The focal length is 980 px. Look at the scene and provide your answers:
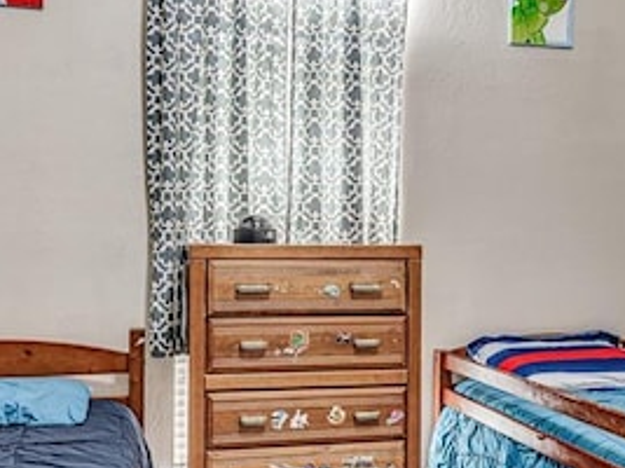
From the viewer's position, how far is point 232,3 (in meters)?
3.53

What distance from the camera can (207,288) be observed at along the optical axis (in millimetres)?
3077

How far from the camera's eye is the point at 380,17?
144 inches

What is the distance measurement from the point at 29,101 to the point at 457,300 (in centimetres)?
172

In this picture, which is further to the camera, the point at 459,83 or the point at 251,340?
the point at 459,83

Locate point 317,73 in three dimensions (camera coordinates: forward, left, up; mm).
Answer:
(3601, -22, 585)

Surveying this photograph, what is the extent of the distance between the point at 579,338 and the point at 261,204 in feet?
4.43

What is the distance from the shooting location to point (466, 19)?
12.5 feet

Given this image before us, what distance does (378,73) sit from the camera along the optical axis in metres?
3.66

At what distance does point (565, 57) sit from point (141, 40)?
65.1 inches

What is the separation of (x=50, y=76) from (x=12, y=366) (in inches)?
39.1

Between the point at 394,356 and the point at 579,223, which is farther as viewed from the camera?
the point at 579,223

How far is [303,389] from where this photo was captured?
10.3 feet

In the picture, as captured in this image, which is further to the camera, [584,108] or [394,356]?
[584,108]

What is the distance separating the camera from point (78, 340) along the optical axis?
352 cm

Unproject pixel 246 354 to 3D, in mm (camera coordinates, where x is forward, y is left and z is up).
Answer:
(3095, 196, -371)

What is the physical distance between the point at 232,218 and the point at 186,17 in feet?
2.37

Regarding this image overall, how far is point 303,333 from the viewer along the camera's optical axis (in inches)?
123

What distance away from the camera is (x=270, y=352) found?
3114mm

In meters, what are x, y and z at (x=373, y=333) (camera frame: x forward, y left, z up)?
(3.18, -0.20, -0.32)

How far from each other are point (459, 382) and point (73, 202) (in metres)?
1.53
